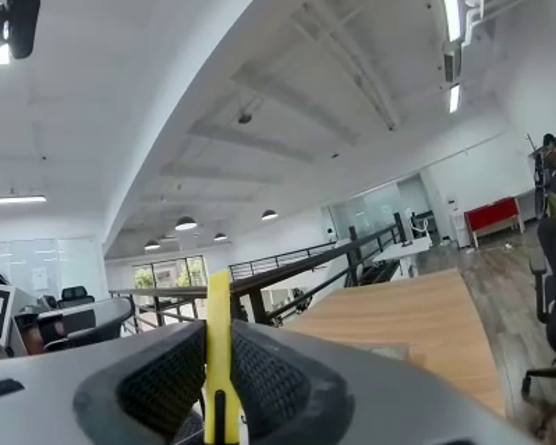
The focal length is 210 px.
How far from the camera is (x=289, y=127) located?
473.4 cm

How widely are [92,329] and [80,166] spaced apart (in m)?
5.094

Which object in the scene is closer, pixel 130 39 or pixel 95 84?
pixel 130 39

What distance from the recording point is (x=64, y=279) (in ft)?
10.103

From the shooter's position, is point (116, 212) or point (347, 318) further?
point (116, 212)

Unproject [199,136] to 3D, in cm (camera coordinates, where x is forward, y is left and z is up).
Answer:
(368.8, 145.0, 169.4)

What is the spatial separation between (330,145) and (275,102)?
3.067 m

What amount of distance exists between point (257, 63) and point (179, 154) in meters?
2.597

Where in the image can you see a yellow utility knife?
(216, 360)

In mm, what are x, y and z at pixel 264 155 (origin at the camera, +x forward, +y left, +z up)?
(5663, 338, 1834)

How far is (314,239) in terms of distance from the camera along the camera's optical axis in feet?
24.429

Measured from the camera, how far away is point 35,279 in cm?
256.4

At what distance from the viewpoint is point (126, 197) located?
2184 millimetres

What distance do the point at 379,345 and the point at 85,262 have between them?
5584 millimetres

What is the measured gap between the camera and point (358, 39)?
2.540 meters

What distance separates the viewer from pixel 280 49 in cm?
251.7

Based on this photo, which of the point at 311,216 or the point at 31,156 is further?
the point at 311,216

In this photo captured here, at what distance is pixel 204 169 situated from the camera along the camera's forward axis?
5.123 meters
